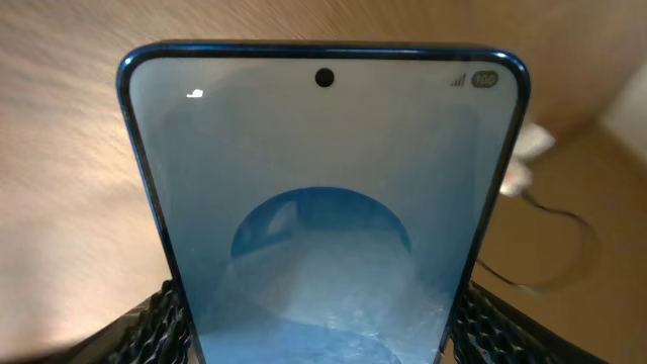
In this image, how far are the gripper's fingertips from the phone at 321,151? Something like 5.0 cm.
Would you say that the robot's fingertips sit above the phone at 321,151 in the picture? No.
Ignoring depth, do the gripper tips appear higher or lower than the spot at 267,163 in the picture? In the picture, the gripper tips appear lower than the spot at 267,163.
